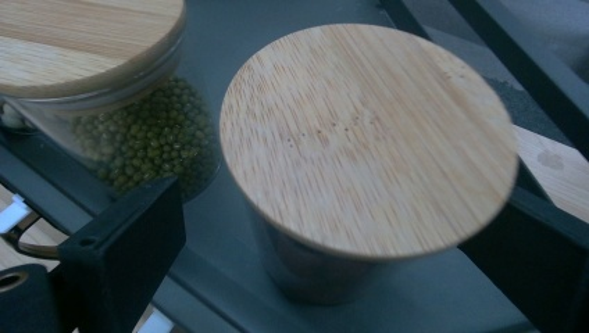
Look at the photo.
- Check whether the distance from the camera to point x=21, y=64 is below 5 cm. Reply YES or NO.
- NO
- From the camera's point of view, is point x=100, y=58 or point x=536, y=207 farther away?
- Point x=100, y=58
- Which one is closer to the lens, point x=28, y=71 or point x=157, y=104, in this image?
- Point x=28, y=71
